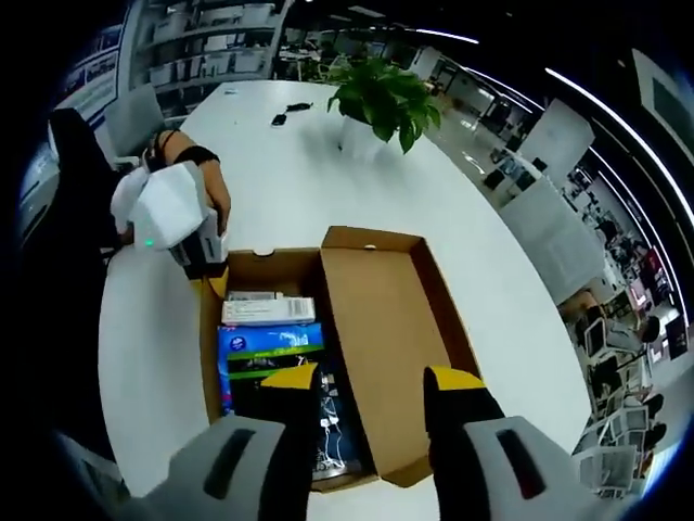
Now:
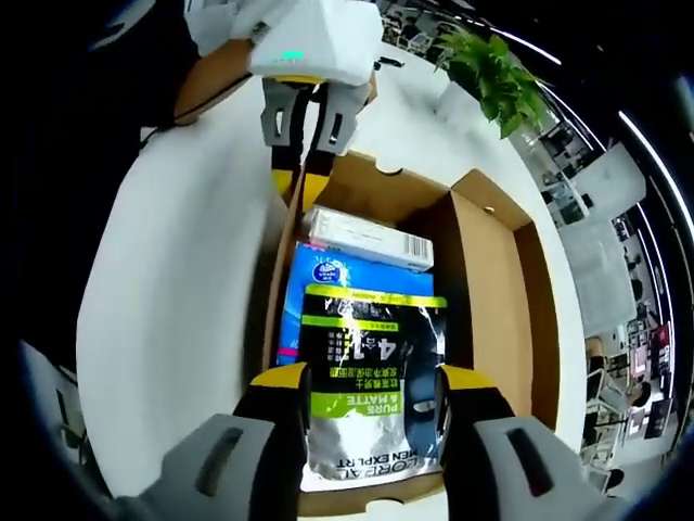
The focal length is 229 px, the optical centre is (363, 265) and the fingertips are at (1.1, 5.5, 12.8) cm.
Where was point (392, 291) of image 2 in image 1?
[284, 345]
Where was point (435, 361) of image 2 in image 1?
[327, 389]
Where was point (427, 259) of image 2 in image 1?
[308, 314]
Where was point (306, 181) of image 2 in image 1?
[211, 283]
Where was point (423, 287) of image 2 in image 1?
[308, 336]
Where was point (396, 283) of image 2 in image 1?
[287, 339]
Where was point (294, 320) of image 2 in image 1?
[225, 378]
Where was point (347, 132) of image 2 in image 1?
[217, 248]
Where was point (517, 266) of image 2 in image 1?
[415, 281]
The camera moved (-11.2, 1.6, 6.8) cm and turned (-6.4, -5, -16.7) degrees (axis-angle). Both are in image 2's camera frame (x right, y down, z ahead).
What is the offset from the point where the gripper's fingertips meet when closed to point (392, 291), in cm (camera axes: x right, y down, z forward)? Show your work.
Same point in image 1: (284, 345)
Lens distortion: too large to triangulate
Estimated depth ≈ 18.8 cm
Right of the camera = (x − centre x) × depth ÷ focal length = (392 − 363) × 18.8 ÷ 229 = 2.4 cm
Down from the camera = (y − centre y) × depth ÷ focal length = (291 − 265) × 18.8 ÷ 229 = 2.1 cm
Offset = (right, down, depth) − fingertips = (2.4, 2.1, 18.8) − (1.1, 5.5, 12.8) = (1.3, -3.4, 6.0) cm
Would the fingertips close on that exact spot? no
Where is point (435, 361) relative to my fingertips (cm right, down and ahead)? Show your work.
Same point in image 1: (327, 389)
Lens distortion: too large to triangulate
Estimated depth ≈ 17.3 cm
Right of the camera ≈ 6.0 cm
Down from the camera ≈ 8.1 cm
Offset = (right, down, depth) − fingertips = (6.0, 8.1, 17.3) − (1.1, 5.5, 12.8) = (4.9, 2.6, 4.5) cm
Would the fingertips close on that exact spot? no
